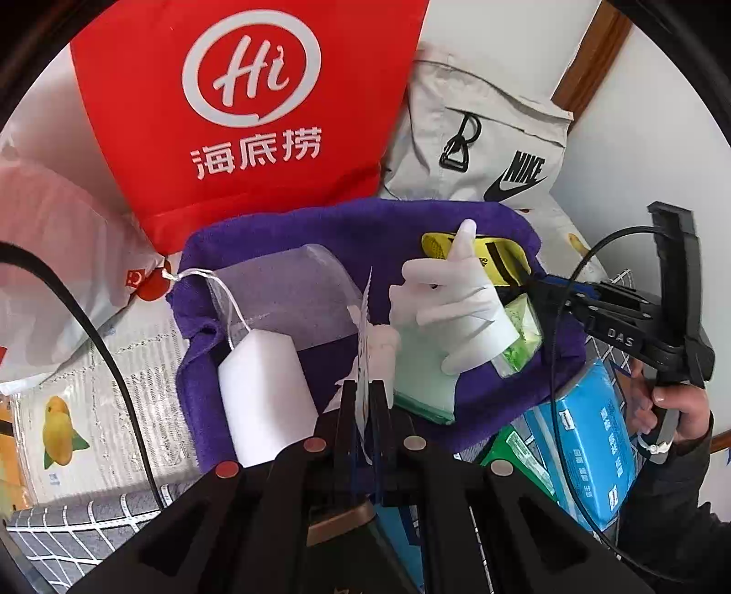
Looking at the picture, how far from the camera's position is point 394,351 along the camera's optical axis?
0.168m

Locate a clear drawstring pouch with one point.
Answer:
[288, 293]

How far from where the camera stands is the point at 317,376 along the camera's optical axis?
19.2cm

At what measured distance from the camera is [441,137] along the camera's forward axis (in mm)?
224

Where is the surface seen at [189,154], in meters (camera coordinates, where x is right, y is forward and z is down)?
(-0.117, 0.142, -0.112)

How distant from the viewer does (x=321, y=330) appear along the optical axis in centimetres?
19.9

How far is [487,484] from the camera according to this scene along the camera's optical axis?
61 mm

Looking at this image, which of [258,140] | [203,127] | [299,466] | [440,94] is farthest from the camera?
[440,94]

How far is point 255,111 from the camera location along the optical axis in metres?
0.136

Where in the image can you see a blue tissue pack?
[590,434]

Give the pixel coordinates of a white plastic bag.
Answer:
(50,256)

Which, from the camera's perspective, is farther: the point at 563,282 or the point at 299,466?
the point at 563,282

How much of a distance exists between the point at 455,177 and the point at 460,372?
191 millimetres

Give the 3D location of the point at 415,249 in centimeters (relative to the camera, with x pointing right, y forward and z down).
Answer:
(5.4, 26.2, -6.6)

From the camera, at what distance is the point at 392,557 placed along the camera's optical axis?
4.22 inches

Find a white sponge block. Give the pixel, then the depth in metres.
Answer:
(263,393), 0.139 metres

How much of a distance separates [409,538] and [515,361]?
16.4 cm

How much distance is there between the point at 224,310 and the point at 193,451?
0.106m

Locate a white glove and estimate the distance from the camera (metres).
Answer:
(450, 304), 0.191 metres

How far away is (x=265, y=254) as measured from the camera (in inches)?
8.58

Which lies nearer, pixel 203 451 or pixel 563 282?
pixel 203 451

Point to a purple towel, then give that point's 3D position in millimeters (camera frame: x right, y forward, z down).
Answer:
(329, 233), at (-26, 234, -73)

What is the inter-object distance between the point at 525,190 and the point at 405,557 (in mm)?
420
